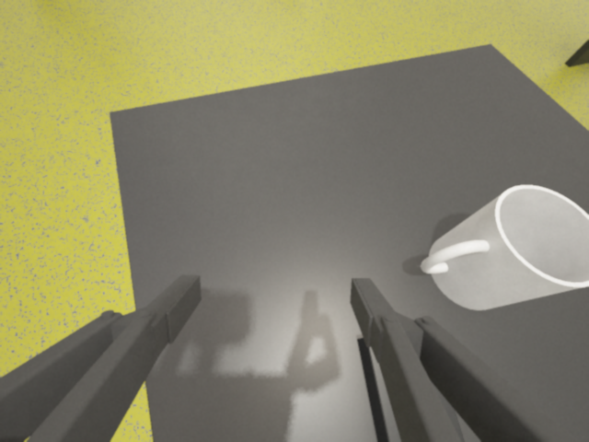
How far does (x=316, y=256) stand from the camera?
0.307 metres

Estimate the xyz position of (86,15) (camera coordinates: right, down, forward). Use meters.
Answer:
(-1.210, -1.194, 1.565)

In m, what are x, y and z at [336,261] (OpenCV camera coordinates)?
(0.047, 0.046, 0.306)

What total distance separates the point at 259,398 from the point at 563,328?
0.331 m

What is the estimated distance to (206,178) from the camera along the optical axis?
343 millimetres

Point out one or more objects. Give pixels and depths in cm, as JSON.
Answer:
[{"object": "mug", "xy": [498, 266], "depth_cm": 22.5}]

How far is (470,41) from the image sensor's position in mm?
1781

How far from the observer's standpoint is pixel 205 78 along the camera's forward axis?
4.596 feet

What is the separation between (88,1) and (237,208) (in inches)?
86.29

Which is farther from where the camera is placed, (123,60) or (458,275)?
(123,60)

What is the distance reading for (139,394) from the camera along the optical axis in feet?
2.520

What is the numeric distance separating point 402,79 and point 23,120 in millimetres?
1559

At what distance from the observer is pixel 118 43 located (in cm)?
147.1

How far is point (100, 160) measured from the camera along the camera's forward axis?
3.666 feet

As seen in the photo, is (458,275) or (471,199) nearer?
(458,275)

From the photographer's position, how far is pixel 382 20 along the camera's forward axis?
181.0 cm

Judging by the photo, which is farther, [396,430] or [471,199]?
[471,199]

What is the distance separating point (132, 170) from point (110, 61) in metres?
1.511
